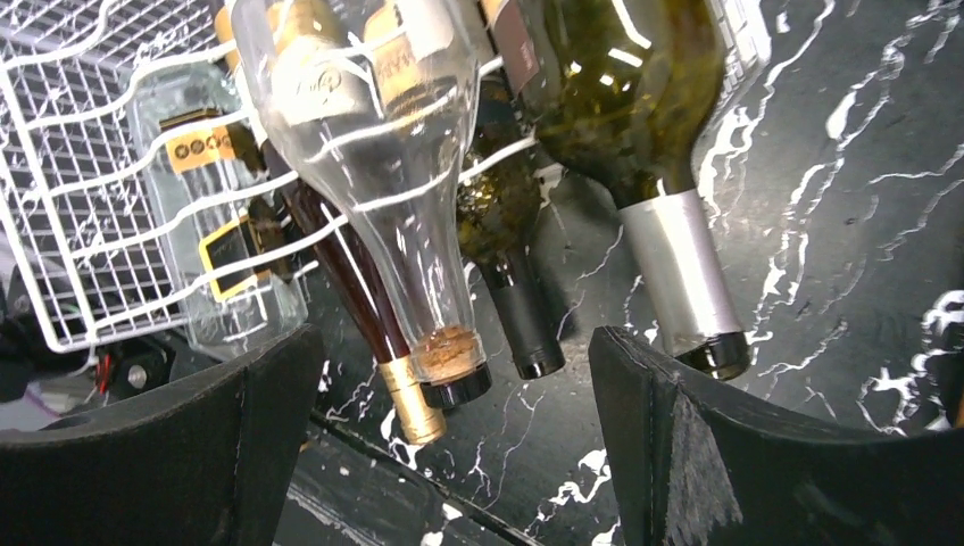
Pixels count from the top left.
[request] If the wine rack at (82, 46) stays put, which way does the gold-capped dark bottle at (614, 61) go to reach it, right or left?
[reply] left
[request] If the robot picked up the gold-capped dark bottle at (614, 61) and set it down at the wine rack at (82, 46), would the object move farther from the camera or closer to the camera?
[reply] farther
